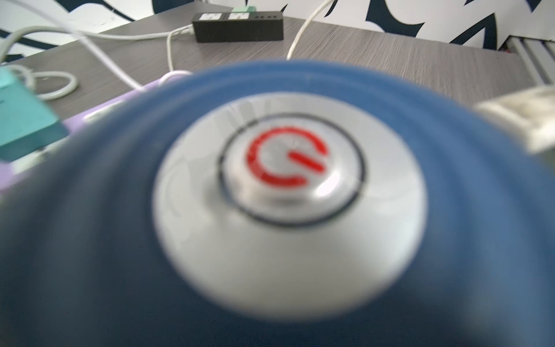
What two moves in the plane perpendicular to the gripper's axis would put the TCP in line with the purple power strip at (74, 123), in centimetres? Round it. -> left by 17 / up by 5
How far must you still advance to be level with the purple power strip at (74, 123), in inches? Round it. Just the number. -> 4
